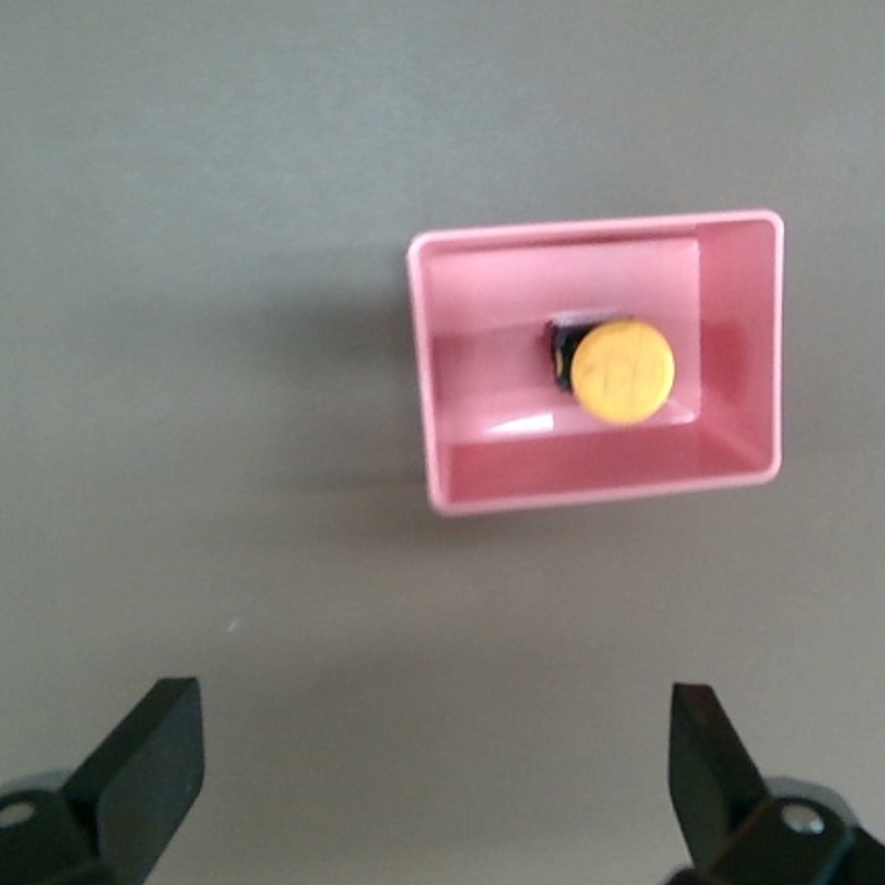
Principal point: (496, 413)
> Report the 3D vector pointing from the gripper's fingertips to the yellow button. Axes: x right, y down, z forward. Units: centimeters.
(5.8, -7.4, 13.4)
